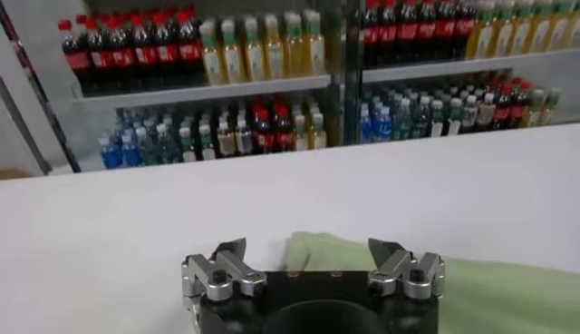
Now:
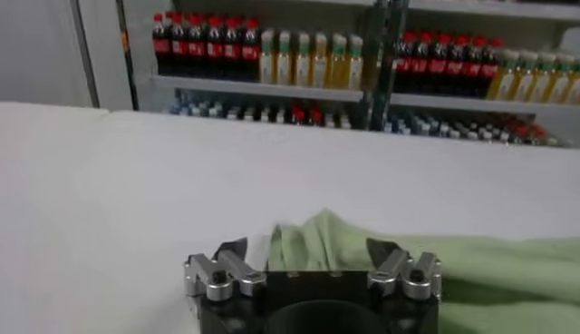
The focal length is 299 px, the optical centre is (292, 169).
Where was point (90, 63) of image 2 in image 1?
[5, 92]
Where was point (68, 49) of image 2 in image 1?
out of view
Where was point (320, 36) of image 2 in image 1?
[269, 18]
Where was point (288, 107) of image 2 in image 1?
[248, 106]
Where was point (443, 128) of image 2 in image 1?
[424, 99]
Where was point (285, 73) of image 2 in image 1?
[237, 69]
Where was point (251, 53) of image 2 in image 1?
[191, 51]
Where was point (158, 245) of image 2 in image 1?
out of view
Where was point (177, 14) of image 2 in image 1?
[92, 18]
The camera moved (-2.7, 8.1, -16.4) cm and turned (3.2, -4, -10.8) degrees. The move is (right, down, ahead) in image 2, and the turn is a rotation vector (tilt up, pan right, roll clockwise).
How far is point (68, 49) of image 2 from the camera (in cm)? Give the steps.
In image 1: out of view, so can't triangulate
Depth by eye ≈ 176.6 cm
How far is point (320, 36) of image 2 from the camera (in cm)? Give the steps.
In image 1: (269, 18)
Lens distortion: small
With the camera's turn undone = (269, 18) rotated by (-3.2, 4, 10.8) degrees = (317, 39)
Shift in x = 317 − 320 = -3 px, too small to triangulate
Depth by eye ≈ 119.9 cm
